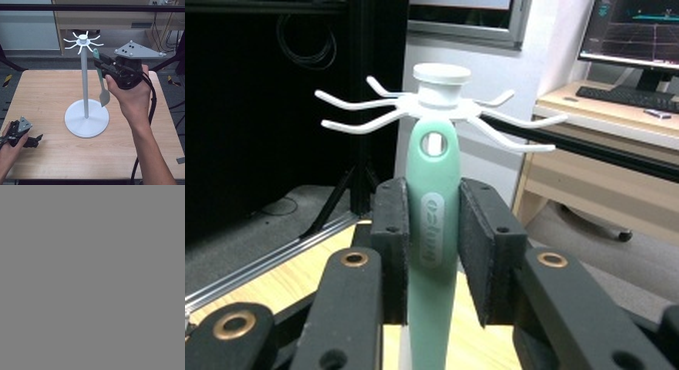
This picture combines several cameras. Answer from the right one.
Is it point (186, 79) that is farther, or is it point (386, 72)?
point (386, 72)

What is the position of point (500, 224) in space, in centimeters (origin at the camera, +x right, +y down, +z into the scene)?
(1.6, 0.9, 8.1)

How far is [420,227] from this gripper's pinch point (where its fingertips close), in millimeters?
9

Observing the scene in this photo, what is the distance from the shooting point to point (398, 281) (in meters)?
0.08

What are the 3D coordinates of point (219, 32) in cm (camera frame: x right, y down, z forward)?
(-76.7, -55.1, 114.2)

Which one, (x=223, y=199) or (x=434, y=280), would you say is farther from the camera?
(x=223, y=199)

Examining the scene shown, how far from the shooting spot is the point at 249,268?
143.6cm

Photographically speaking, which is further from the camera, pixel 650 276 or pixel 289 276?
pixel 650 276

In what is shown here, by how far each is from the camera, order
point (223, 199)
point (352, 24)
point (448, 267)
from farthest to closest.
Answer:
1. point (223, 199)
2. point (352, 24)
3. point (448, 267)

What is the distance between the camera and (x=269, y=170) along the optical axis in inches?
61.23

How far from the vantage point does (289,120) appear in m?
1.53

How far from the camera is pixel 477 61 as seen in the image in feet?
4.88

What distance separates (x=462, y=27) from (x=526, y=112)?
0.47m

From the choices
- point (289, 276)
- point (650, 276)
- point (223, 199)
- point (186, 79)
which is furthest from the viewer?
point (650, 276)

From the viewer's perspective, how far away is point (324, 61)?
4.897 feet

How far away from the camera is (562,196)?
1501 millimetres

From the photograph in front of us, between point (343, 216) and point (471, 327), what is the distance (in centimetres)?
144.3

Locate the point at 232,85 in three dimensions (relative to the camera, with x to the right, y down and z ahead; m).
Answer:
(-0.787, -0.393, 1.251)

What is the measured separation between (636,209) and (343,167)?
145.0 cm

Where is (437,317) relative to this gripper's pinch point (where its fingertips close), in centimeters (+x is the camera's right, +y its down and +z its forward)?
(0.3, 4.8, 2.7)

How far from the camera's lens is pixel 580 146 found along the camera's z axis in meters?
1.03

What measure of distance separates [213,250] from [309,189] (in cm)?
66.1

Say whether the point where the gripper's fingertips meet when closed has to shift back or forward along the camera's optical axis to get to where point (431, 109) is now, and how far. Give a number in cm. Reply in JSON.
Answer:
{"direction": "forward", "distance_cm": 3.3}

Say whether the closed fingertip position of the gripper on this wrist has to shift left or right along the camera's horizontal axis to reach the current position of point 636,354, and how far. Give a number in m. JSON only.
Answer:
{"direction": "right", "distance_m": 0.030}

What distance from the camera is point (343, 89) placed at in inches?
65.64

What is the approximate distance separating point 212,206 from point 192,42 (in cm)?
67.2

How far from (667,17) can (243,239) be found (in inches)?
82.19
